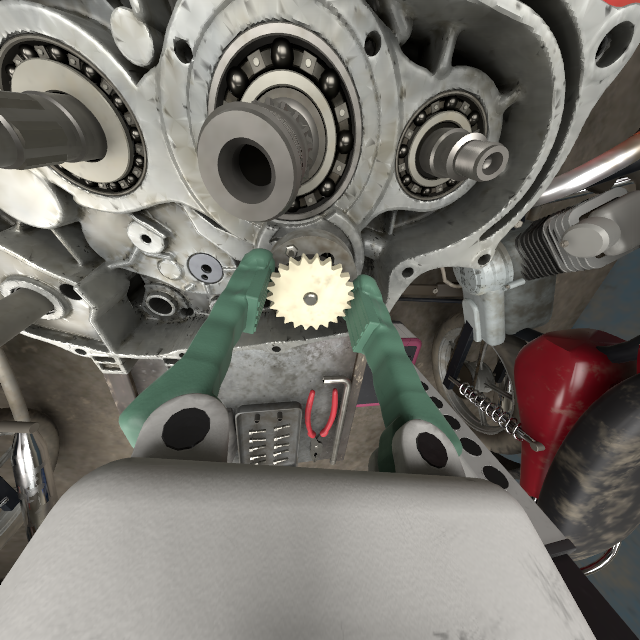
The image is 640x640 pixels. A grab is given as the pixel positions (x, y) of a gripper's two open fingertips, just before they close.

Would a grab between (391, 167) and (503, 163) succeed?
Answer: Yes

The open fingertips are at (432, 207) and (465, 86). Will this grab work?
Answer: Yes

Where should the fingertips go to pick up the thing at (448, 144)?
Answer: [[430, 200], [475, 95]]

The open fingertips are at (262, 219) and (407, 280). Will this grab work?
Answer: No

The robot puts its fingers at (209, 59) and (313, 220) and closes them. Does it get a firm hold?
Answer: Yes

